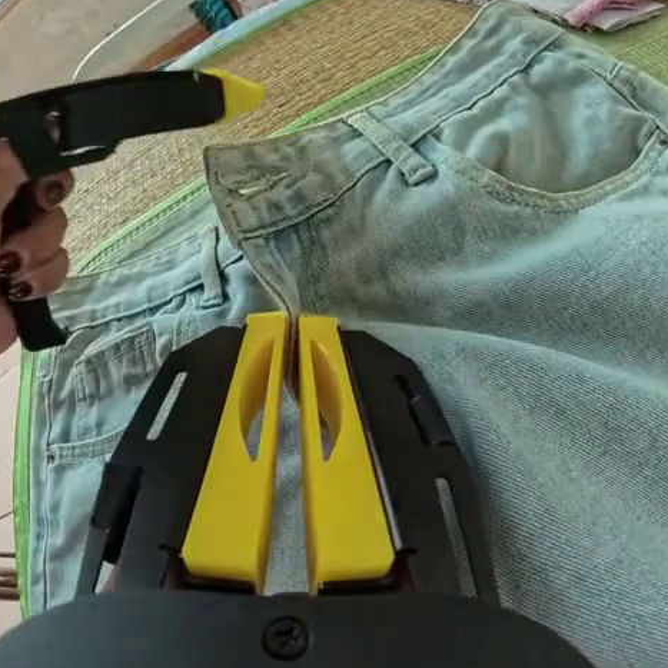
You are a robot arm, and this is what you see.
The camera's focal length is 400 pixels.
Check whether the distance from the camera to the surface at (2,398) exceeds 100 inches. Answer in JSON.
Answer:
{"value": false}
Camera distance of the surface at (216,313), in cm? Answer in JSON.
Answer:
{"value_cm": 25.5}
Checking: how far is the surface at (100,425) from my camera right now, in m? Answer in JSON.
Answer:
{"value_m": 0.255}
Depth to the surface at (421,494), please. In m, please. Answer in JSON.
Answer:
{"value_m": 0.073}
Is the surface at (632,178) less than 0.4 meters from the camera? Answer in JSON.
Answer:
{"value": true}
